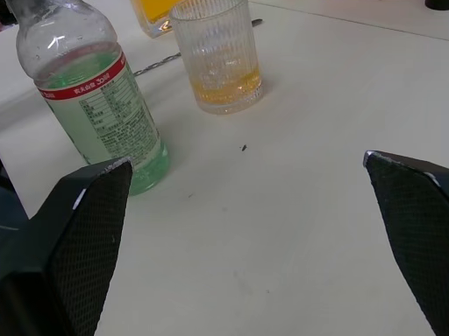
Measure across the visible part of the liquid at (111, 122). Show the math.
Actual size ≈ 11.0 cm
Opposite edges: (69, 54), (152, 186)
Size in pixels = sqrt((152 - 69)^2 + (186 - 54)^2) = 156 px
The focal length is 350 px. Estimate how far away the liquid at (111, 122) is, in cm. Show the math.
Depth = focal length * actual size / size in pixels = 350 * 11.0 / 156 = 24.7 cm
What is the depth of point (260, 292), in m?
0.183
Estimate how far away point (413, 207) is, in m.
0.080
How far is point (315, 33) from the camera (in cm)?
40.2
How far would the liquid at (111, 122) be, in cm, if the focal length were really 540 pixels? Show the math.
Depth = focal length * actual size / size in pixels = 540 * 11.0 / 156 = 38.1 cm
